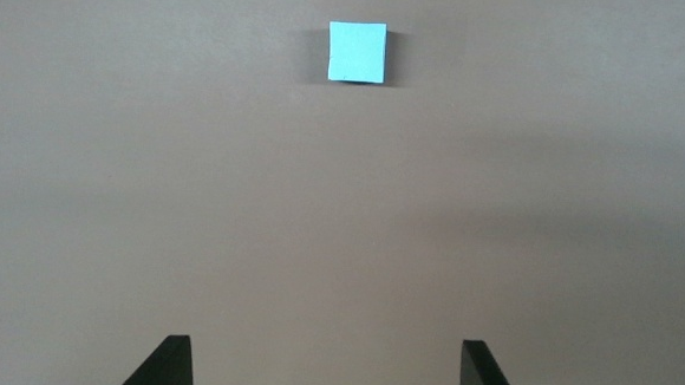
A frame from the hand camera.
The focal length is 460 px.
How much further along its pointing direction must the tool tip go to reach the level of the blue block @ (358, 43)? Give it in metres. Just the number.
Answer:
0.329
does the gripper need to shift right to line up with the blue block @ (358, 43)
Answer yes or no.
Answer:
yes
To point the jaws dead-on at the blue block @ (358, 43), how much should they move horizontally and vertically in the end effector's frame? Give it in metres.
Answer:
right by 0.013, then up by 0.190
